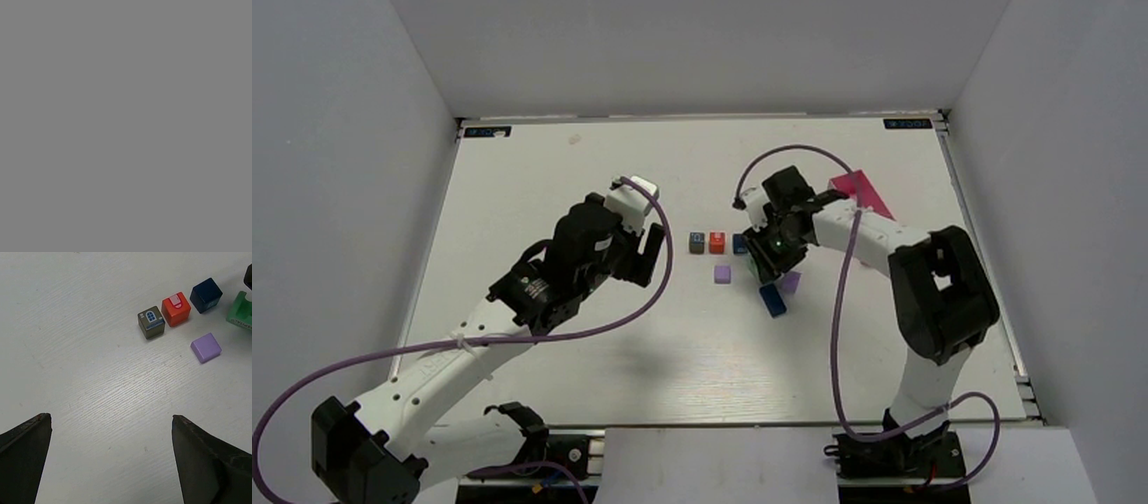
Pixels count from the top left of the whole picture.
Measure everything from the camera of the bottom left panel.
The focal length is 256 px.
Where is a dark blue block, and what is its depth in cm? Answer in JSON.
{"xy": [206, 295], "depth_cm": 34.3}
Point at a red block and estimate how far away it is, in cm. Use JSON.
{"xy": [176, 309], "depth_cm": 34.4}
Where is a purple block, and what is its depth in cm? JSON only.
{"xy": [206, 348], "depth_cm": 34.4}
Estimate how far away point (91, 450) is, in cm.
35.0
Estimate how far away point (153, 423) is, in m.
0.347
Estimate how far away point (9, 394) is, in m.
0.378
